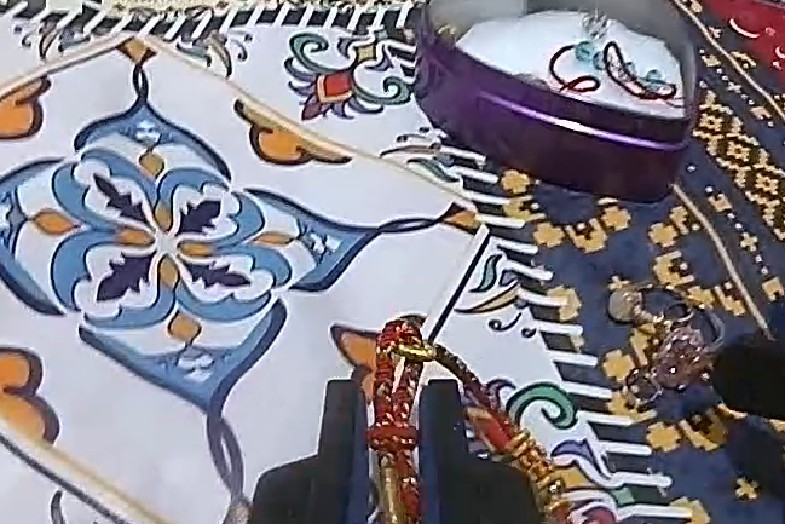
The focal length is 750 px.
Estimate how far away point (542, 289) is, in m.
0.211
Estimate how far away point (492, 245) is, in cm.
22.1
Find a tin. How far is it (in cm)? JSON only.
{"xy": [560, 134], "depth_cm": 22.7}
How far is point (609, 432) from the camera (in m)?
0.181
